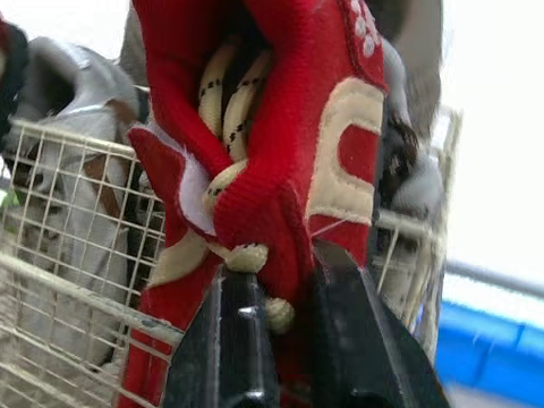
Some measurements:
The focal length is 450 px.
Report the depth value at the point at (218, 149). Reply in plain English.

The distance from the camera to the point at (218, 149) is 3.6 in.

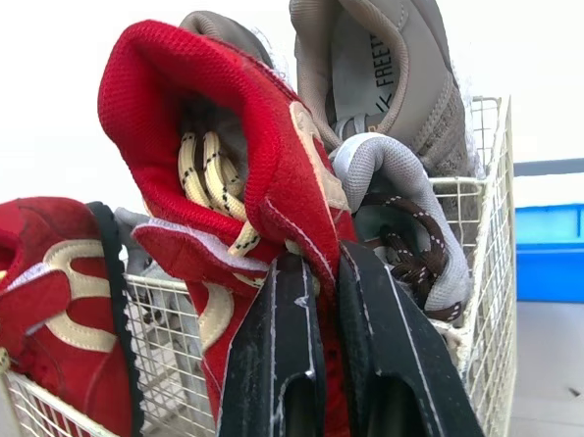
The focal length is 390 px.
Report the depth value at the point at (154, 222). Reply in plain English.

The distance from the camera to the point at (154, 222) is 4.3 in.

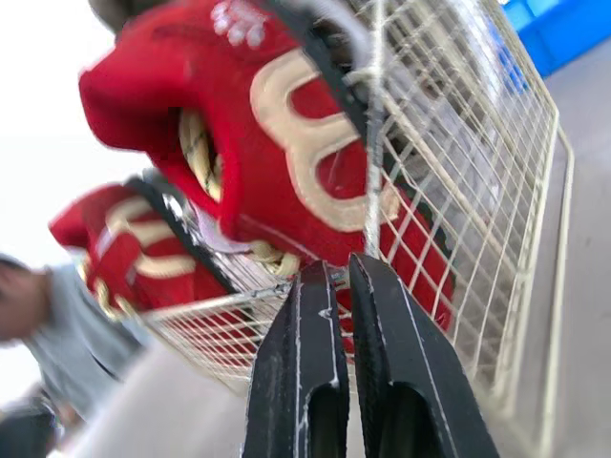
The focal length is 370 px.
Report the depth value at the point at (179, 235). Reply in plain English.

The distance from the camera to the point at (179, 235) is 9.8 in.

